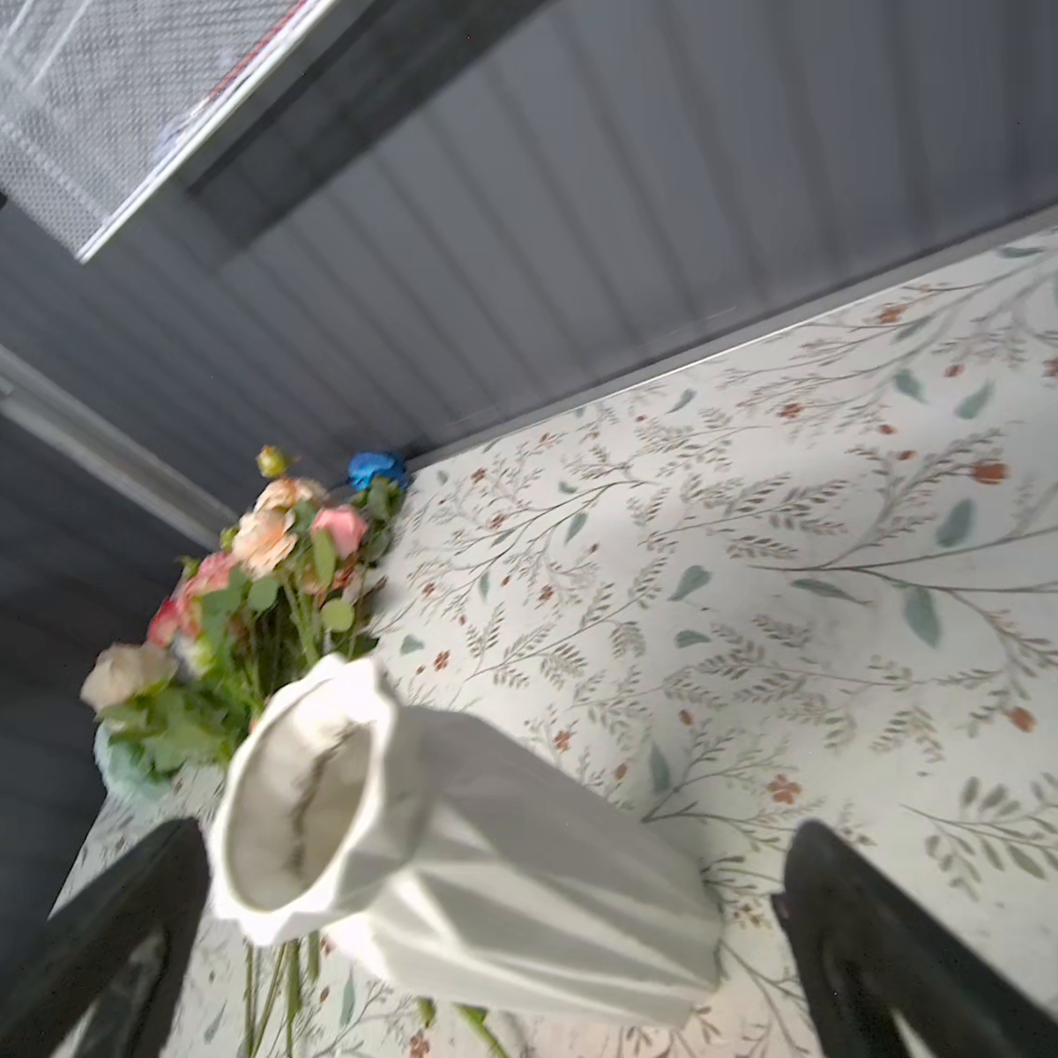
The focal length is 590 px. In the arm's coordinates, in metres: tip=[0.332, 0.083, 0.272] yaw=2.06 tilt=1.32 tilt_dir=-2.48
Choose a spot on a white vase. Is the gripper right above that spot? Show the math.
White vase: pixel (404, 835)
Where the gripper would land: (837, 1038)
Offset right in the image ≈ -0.052 m
Offset up in the image ≈ 0.024 m
Image right, in the arm's axes = (cos(yaw), sin(yaw)) = (cos(2.06), sin(2.06)) = (-0.470, 0.883)
Image up, in the arm's axes = (-sin(yaw), cos(yaw)) = (-0.883, -0.470)
Move = offset right * image right + offset up * image up = -0.052 * (-0.470, 0.883) + 0.024 * (-0.883, -0.470) = (0.003, -0.057) m
New position = tip + move = (0.332, 0.083) + (0.003, -0.057) = (0.335, 0.026) m
Length of the move = sqrt(0.003^2 + (-0.057)^2) = 0.057 m
Lined up (within 0.02 m)? 0.057 >= 0.02, so no
